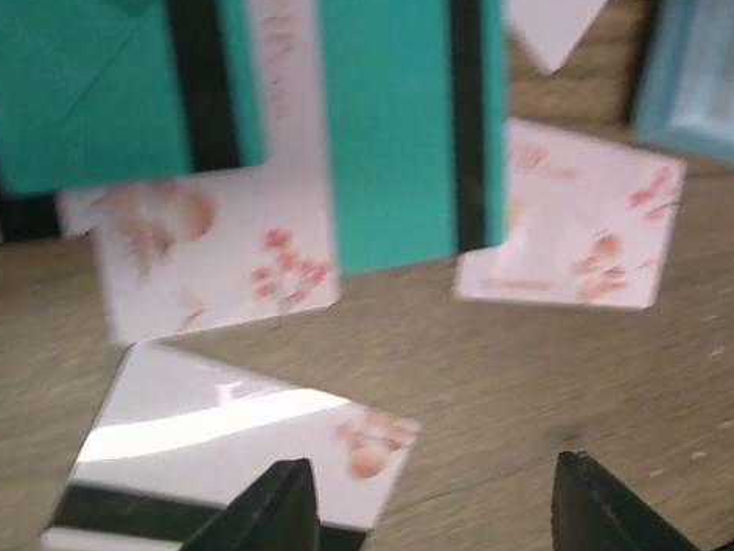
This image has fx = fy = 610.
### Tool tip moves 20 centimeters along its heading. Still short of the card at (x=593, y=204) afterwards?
No.

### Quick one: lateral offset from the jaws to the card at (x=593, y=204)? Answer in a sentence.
Measured left/right from the fingertips, the card at (x=593, y=204) sits 5.2 centimeters to the right.

